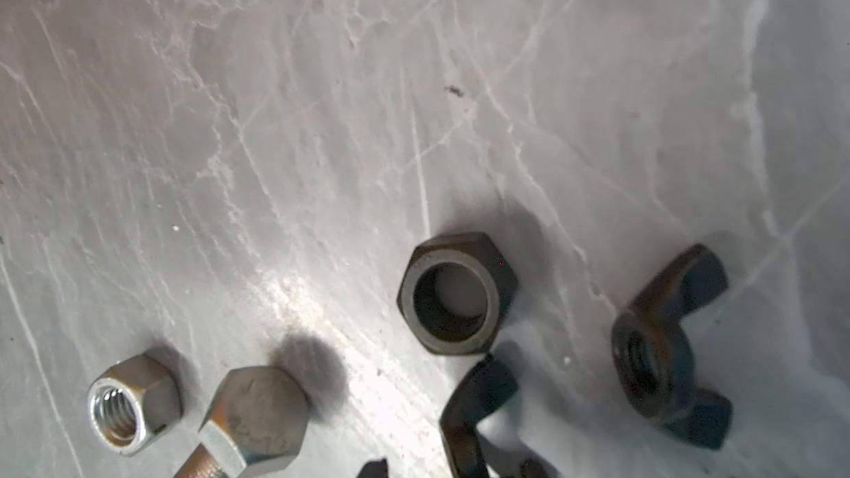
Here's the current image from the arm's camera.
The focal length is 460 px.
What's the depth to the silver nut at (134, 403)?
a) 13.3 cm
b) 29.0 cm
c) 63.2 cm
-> a
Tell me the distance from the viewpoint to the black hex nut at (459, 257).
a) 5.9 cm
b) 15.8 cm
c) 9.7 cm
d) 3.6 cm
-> c
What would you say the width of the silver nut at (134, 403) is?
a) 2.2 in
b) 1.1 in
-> b
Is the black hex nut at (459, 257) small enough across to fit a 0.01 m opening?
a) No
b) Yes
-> a
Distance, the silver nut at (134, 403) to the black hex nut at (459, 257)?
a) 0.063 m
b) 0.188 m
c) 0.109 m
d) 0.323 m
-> c
